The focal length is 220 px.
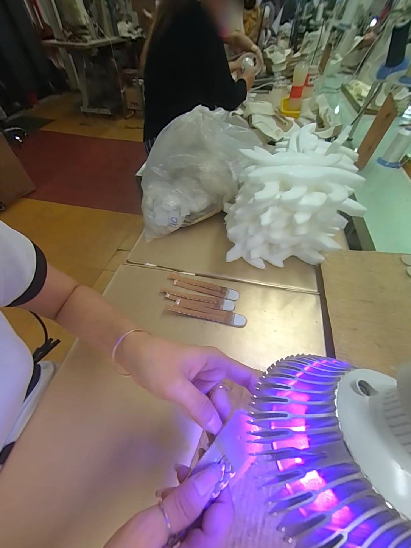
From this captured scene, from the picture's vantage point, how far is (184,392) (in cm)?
18.2

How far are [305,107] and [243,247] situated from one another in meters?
0.84

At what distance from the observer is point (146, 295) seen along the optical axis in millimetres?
477

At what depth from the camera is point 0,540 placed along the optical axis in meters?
0.25

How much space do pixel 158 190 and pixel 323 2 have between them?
1760mm

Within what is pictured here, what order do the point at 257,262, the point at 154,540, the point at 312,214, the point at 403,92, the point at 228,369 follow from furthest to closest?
the point at 403,92, the point at 257,262, the point at 312,214, the point at 228,369, the point at 154,540

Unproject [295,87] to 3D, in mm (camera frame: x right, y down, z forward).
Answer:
(409, -850, 994)

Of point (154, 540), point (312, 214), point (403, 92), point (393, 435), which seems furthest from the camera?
point (403, 92)

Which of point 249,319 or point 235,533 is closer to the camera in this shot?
point 235,533

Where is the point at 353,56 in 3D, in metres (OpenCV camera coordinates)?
(0.924, -1.359, 1.360)

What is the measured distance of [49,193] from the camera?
2.00 m

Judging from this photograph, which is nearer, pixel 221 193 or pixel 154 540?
pixel 154 540

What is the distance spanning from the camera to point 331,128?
0.85 meters

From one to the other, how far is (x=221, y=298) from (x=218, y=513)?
311mm

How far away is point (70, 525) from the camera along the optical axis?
0.25 metres

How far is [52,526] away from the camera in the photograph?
0.25 m

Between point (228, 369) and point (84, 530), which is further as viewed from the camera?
point (84, 530)

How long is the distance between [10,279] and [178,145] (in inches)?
16.36

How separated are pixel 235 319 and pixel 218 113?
1.379ft

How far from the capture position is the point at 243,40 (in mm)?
1258

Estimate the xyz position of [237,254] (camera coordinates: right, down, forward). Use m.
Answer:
(0.069, -0.043, 0.472)

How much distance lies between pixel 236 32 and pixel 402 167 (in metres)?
1.31

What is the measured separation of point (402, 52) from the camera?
577 mm
